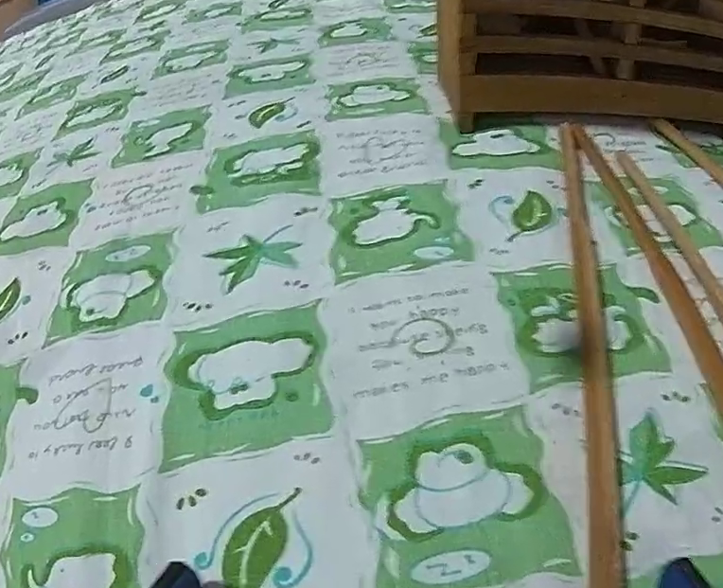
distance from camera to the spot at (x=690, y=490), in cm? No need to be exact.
11 centimetres.

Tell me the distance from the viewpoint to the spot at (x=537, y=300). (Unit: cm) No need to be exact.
16 centimetres.

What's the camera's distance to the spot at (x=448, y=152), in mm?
216 millimetres.

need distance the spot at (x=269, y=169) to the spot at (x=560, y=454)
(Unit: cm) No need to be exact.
15 centimetres.

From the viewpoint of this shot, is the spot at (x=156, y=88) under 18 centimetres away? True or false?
False.

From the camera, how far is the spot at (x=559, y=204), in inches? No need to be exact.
7 inches.

